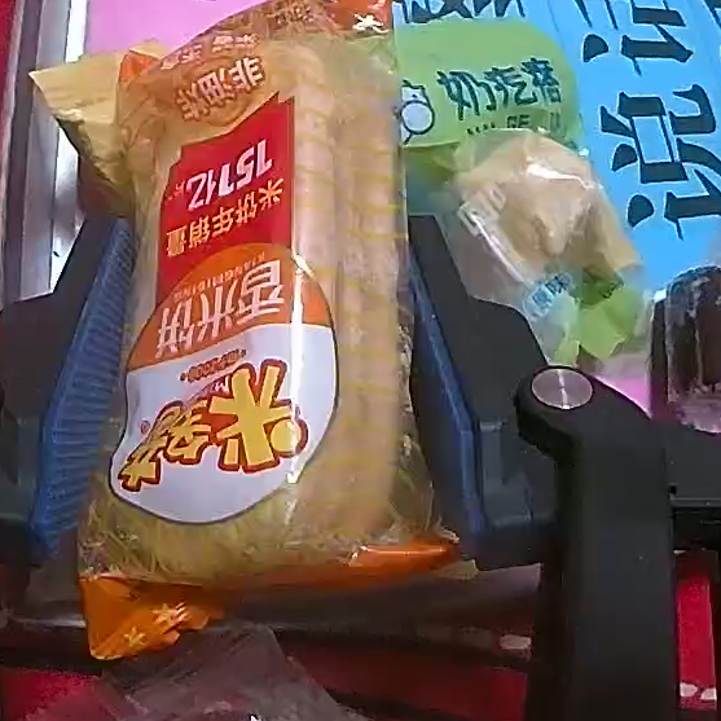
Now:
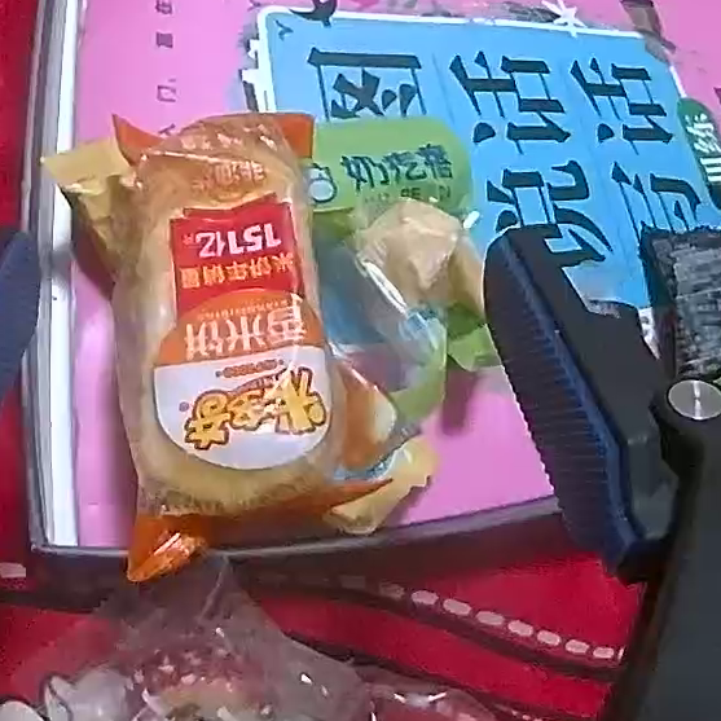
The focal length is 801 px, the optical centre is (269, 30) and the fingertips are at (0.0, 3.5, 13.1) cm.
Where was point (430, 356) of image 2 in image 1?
[559, 342]
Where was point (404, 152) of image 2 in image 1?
[507, 67]
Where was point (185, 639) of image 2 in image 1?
[212, 713]
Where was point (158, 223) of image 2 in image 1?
[165, 163]
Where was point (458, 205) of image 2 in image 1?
[569, 136]
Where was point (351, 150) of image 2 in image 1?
[446, 64]
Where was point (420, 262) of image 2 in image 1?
[549, 216]
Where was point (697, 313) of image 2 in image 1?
out of view
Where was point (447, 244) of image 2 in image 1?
[581, 192]
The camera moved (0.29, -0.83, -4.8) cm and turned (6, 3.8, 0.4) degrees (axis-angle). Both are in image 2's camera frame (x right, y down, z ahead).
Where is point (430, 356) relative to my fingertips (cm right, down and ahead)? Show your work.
Same point in image 1: (559, 342)
Lens distortion: significant, but it mostly cancels in the depth
Without the rotation = (559, 342) rotated by (-6, -3.8, -0.4) degrees = (515, 433)
Shift in x = 515 - 430 = 85 px
Pixels from centre = 515 - 269 = 246 px
Depth = (focal length * move right - pixels from centre * move ahead) / shift = (801 * 0.29 - 246 * (-4.8)) / 85 = (232.29 - (-1180.8)) / 85 = 1413.09 / 85 = 16.6 cm
Right of the camera ≈ 3.6 cm
Down from the camera ≈ 7.3 cm
Offset = (right, down, depth) - fingertips = (3.6, 7.3, 16.6) - (0.0, 3.5, 13.1) = (3.6, 3.8, 3.5) cm
Would closing now pinch that exact spot? no
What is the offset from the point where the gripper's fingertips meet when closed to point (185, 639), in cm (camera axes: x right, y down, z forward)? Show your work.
Same point in image 1: (212, 713)
Lens distortion: too large to triangulate
Estimated depth ≈ 11.7 cm
Right of the camera ≈ -1.6 cm
Down from the camera ≈ 11.3 cm
Offset = (right, down, depth) - fingertips = (-1.6, 11.3, 11.7) - (0.0, 3.5, 13.1) = (-1.6, 7.8, -1.4) cm
Would closing now pinch that exact spot? no
